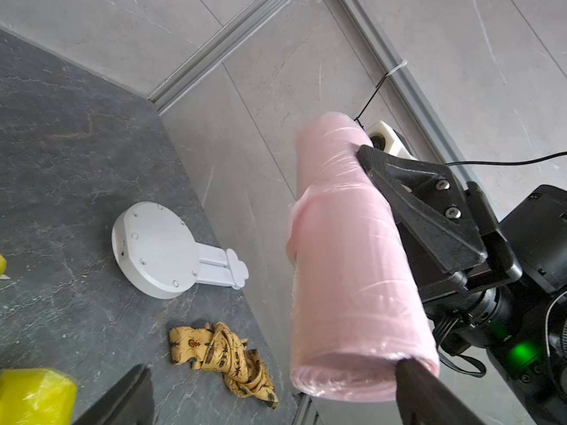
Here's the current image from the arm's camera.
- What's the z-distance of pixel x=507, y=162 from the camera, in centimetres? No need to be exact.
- 54 centimetres
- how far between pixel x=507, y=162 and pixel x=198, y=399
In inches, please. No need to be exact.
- 25 inches
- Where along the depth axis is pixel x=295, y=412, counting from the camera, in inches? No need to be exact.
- 22 inches
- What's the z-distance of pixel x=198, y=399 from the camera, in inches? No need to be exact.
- 15 inches
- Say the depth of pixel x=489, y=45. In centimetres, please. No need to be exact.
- 54 centimetres
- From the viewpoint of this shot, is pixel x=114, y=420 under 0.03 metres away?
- No
